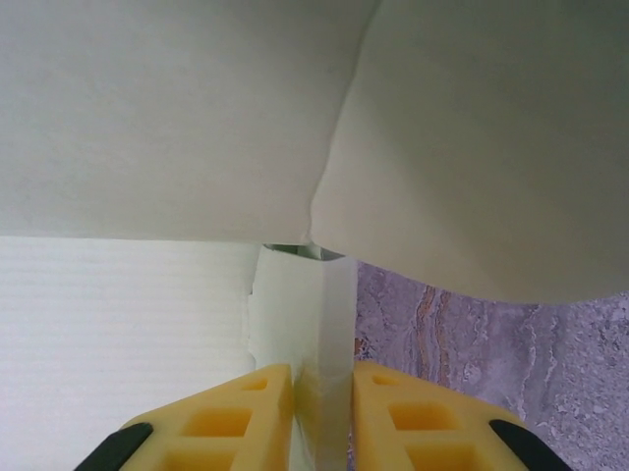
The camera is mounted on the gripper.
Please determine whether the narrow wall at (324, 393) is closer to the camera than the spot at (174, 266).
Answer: yes
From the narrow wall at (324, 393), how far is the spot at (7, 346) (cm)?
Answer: About 9.8cm apart.
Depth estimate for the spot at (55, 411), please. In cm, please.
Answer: Looks like 11.5cm.
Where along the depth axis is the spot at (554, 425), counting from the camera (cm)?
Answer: The camera is 13.1cm from the spot at (554, 425).
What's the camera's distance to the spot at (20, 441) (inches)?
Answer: I'd estimate 4.5in.
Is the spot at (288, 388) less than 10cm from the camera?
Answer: yes
